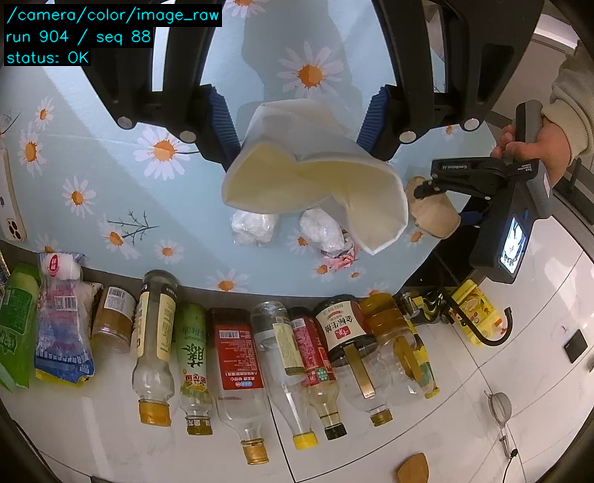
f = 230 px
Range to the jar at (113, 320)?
around 22.0 cm

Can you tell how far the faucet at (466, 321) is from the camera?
around 56.4 cm

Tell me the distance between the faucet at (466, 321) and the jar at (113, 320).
around 88.8 cm

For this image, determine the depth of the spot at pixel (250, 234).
around 22.5 cm

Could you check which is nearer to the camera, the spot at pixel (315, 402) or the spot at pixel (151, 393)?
the spot at pixel (151, 393)

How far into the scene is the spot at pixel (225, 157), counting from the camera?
around 8.9 cm

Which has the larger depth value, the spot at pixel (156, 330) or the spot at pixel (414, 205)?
the spot at pixel (414, 205)

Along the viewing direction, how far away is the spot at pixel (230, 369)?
around 26.8 cm

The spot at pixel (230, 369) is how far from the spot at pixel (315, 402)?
around 13.9 cm

